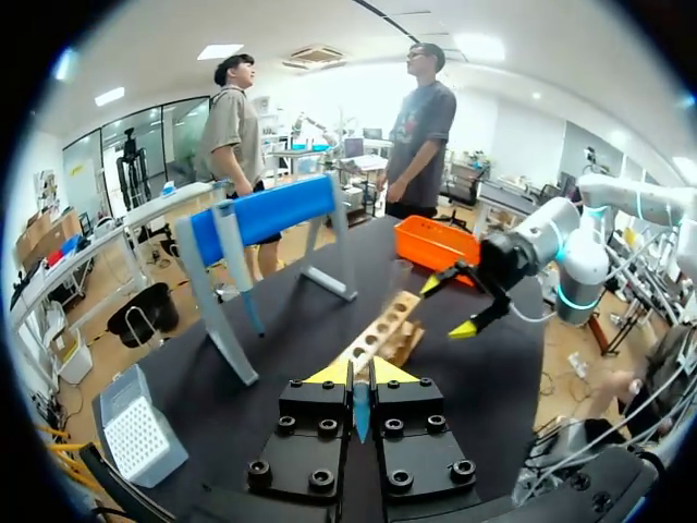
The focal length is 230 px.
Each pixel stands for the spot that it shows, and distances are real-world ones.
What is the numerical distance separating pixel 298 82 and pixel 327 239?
166.85 inches

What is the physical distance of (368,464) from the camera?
0.24 m

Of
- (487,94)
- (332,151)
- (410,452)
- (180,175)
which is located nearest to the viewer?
(410,452)

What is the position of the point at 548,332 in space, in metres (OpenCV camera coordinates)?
(1.592, 0.508, 1.425)

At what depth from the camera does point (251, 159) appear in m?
0.97

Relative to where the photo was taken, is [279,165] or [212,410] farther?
[279,165]

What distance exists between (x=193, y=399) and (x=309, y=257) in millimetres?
415

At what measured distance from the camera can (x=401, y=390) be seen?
7.8 cm

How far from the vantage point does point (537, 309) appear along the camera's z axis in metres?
0.53

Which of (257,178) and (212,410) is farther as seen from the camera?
(257,178)

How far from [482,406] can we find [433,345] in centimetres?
16.2

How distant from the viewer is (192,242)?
8.85 inches

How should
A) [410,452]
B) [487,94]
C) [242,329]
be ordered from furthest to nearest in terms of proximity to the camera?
[487,94], [242,329], [410,452]

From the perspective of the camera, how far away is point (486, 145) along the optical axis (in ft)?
12.59

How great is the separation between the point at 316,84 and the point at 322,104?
542mm

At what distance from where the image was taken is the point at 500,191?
6.240 feet

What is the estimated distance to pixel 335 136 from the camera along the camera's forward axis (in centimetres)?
277.7

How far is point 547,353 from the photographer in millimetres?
1256

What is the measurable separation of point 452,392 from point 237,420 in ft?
1.19

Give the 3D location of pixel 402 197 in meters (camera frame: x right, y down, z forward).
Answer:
(0.218, -0.383, 1.128)

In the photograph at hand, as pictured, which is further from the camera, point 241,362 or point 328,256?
point 328,256

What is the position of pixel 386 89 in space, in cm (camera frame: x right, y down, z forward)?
(59.9, -416.4, 403.5)

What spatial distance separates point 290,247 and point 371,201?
1354 mm
